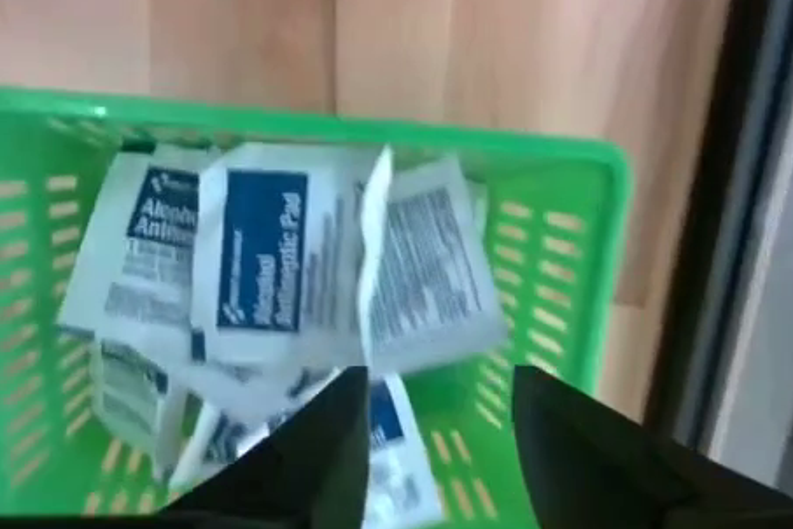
Input: The green basket seen at (14, 146) would end up on which side, right or left, if the picture were turned through 360°?
Output: left
Input: Would the horizontal pixel coordinate of the centre be larger than that of the green basket seen at (14, 146)?
Output: yes
